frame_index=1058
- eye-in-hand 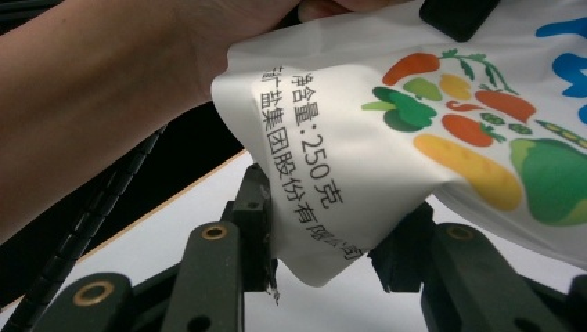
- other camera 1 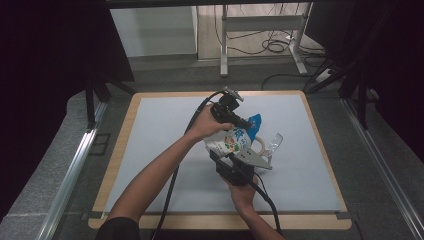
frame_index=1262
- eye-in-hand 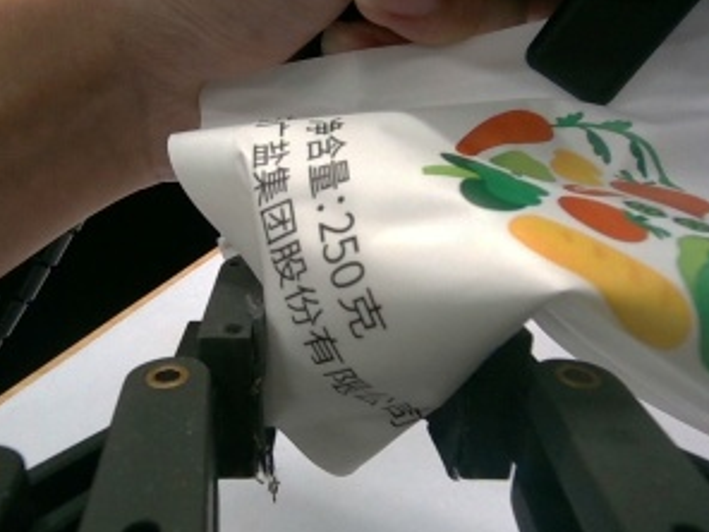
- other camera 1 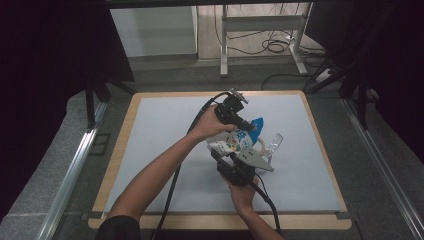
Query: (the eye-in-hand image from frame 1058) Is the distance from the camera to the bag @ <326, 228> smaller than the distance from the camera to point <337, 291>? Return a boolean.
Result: true
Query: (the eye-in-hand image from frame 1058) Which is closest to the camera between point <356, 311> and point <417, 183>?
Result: point <417, 183>
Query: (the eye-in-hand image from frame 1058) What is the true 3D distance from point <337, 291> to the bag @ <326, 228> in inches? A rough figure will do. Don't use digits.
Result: seven inches
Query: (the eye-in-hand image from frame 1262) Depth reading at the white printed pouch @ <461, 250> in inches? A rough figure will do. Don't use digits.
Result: three inches
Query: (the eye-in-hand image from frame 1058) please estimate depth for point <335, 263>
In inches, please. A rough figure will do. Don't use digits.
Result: three inches
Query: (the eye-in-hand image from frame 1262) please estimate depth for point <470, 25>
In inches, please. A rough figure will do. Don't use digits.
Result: five inches
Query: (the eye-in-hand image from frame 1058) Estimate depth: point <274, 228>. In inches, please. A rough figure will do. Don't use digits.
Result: three inches
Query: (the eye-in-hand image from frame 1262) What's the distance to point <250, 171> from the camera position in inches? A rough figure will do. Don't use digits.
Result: three inches
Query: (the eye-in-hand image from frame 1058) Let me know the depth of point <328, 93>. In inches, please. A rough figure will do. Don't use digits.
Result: three inches
